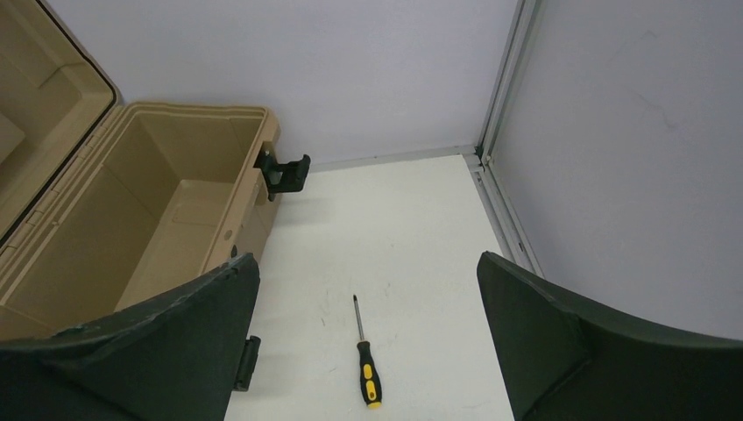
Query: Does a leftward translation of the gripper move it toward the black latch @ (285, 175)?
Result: yes
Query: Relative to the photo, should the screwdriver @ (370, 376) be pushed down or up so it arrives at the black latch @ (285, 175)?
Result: up
